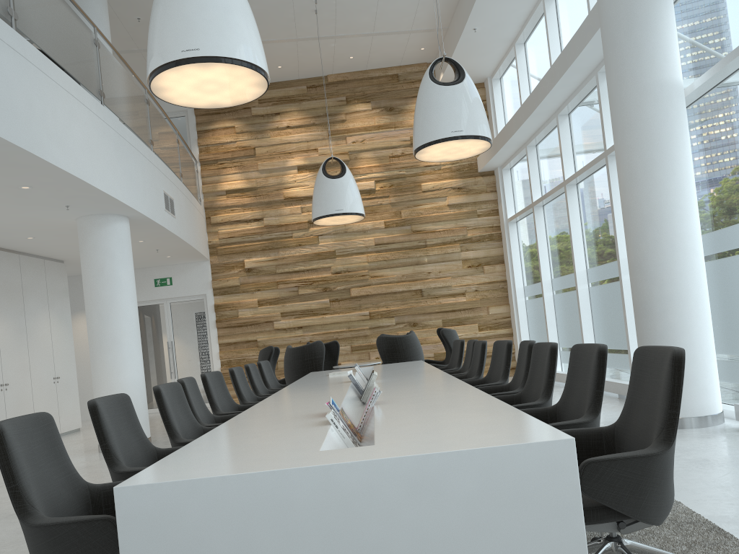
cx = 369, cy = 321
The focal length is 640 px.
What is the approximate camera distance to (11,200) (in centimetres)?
726

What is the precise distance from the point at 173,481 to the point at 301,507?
421 millimetres

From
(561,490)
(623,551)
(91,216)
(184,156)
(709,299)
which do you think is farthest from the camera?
(184,156)

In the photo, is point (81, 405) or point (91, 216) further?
point (81, 405)

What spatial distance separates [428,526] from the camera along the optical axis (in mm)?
2059

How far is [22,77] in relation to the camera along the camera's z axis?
5.73 meters

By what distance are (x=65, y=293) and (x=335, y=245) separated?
523 cm

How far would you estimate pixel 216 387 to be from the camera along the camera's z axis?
18.8ft

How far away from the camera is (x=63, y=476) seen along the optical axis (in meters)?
2.61

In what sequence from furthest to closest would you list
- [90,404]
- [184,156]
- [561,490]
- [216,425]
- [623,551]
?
[184,156] > [216,425] > [90,404] > [623,551] > [561,490]

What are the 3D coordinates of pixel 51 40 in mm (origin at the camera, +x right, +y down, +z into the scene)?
(-3222, -2845, 6486)

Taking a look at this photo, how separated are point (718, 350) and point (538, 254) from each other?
5250 millimetres

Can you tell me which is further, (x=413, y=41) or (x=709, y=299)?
(x=413, y=41)

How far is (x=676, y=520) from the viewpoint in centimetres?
334

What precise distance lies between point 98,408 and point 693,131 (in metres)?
6.14

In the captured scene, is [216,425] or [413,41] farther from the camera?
[413,41]

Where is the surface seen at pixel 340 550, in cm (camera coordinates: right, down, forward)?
(-9, 74, 206)

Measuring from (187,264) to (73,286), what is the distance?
2.52 m

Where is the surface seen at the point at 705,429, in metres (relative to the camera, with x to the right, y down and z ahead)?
(2.96, 0.96, 5.65)

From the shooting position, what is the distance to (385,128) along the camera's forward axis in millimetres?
13382

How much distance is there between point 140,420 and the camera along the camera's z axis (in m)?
8.44

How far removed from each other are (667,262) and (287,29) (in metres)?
8.32

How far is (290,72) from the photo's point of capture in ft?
43.1
